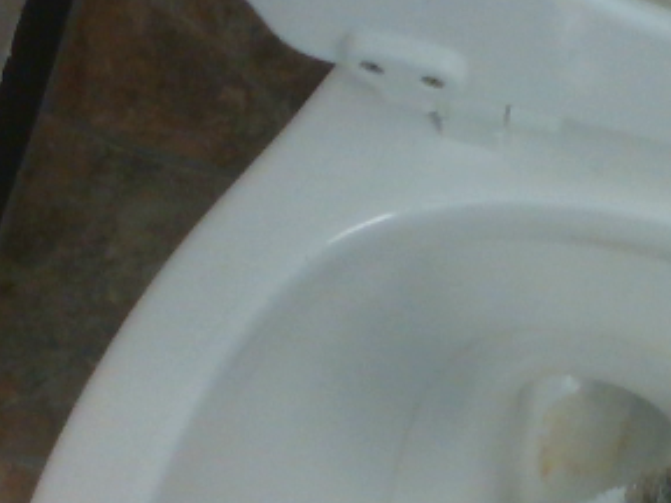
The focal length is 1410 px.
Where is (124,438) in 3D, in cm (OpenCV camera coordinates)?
(-6.2, 5.6, 43.0)

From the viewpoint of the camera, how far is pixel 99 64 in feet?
2.838

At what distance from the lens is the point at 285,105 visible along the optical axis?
848mm

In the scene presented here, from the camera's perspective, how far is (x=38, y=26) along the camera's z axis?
33.89 inches

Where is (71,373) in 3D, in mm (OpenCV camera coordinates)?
(-153, 71, 841)

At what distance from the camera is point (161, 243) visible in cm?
84.9

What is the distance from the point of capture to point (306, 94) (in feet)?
2.775

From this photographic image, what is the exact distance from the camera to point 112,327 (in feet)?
2.766

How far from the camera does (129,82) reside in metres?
0.862

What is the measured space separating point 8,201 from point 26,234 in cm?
2.2

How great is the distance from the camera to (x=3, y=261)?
2.797ft

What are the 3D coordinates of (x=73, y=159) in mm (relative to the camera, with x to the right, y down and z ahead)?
(-153, -54, 858)

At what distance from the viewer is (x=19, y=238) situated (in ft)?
2.802

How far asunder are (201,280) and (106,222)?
422mm
